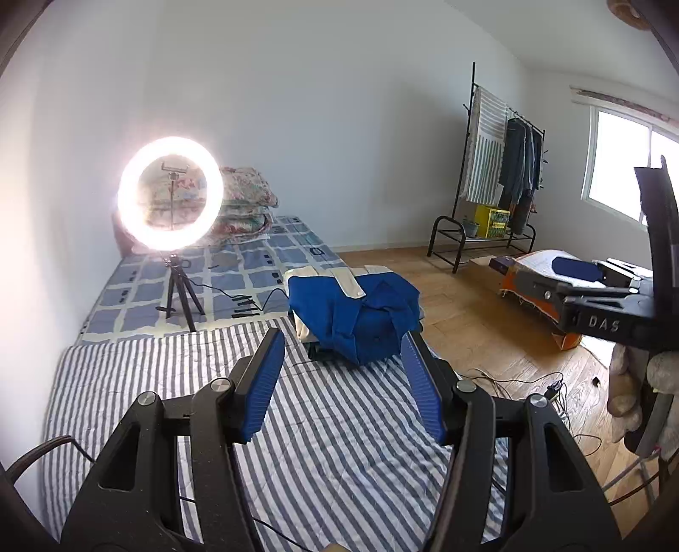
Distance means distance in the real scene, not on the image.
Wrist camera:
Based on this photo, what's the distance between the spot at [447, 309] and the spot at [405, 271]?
48 centimeters
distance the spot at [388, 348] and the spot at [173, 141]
67 centimeters
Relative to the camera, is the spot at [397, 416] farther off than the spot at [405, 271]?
no
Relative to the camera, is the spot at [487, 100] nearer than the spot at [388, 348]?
no
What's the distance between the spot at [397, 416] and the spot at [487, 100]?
214 centimeters
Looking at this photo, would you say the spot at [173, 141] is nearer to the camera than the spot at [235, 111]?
yes
